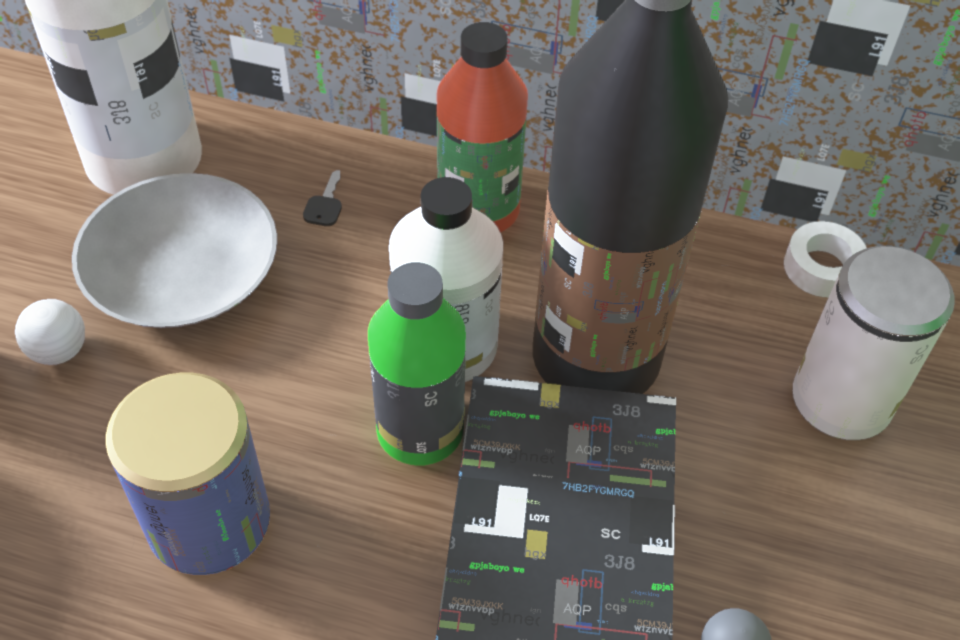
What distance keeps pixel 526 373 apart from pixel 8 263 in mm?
375

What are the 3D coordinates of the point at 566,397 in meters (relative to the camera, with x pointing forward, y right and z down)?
(0.728, 0.054, 0.049)

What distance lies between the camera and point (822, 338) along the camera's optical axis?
704 mm

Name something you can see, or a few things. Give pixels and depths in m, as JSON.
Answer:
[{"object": "key", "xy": [324, 205], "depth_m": 0.857}]

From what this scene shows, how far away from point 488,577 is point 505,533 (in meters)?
0.029

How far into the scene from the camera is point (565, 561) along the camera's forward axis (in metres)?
0.661

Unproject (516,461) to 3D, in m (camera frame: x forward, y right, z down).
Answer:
(0.699, 0.022, 0.085)

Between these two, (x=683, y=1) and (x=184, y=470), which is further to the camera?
(x=184, y=470)

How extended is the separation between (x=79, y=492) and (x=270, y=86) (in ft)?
1.944

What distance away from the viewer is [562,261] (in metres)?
0.668

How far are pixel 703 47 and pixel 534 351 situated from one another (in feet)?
0.875

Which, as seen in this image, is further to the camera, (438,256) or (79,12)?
(79,12)

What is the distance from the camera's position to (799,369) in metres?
0.754

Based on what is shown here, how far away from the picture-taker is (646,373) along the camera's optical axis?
2.449 ft

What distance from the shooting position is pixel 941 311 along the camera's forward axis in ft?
2.162

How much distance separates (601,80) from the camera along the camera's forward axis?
57.1cm

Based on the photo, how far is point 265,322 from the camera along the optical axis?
0.795 meters
